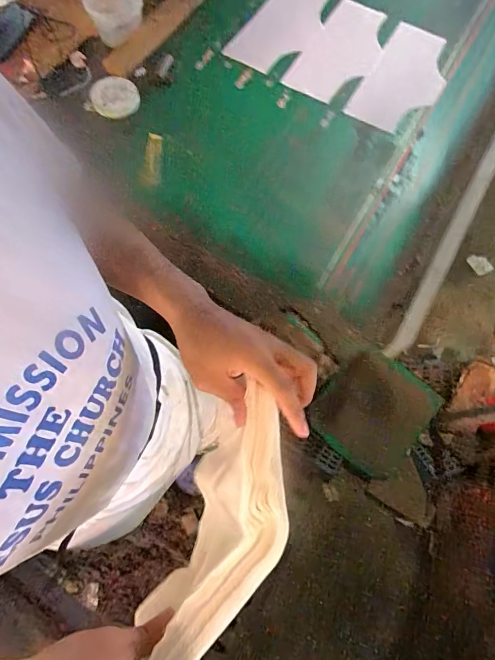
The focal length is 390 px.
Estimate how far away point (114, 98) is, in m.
0.78
